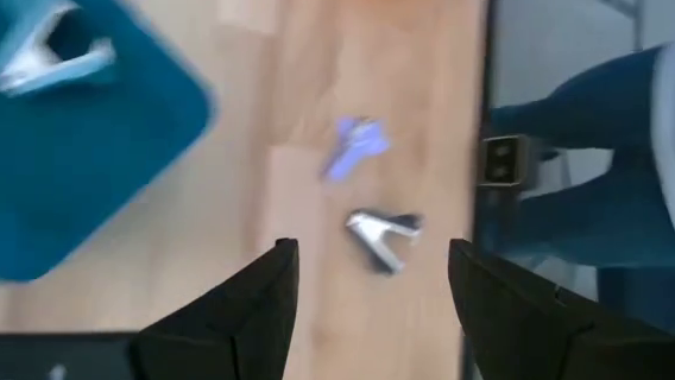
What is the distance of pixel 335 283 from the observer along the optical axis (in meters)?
0.30

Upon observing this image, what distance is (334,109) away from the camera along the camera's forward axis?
30.2 cm

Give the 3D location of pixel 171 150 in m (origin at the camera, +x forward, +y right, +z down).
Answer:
(0.193, -0.083, -0.020)

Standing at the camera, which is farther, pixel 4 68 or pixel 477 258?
pixel 4 68

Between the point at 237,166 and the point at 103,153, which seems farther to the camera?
the point at 237,166

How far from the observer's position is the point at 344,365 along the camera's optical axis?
0.987 ft

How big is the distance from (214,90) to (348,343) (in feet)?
0.70

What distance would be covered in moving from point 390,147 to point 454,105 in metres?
0.08

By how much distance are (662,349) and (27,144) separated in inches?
10.93

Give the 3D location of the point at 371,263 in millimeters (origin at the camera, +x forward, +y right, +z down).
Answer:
(312, 28, 59)

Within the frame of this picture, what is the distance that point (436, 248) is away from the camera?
0.34 meters

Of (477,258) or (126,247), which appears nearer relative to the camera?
(477,258)

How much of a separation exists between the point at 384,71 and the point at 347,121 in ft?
0.19

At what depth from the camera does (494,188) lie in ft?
1.11

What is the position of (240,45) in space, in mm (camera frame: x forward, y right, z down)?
(271, -68, -102)

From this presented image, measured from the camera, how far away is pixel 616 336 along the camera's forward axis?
0.05 m

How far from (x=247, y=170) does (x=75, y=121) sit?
0.345ft

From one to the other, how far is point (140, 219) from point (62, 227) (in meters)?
0.04

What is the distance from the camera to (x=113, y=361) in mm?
35

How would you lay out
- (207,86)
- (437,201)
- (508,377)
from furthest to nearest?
(437,201)
(207,86)
(508,377)

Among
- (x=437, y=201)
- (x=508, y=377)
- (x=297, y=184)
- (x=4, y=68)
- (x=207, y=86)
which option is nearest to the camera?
(x=508, y=377)

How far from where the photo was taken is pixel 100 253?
23.3 cm

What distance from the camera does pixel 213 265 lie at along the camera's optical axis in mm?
260
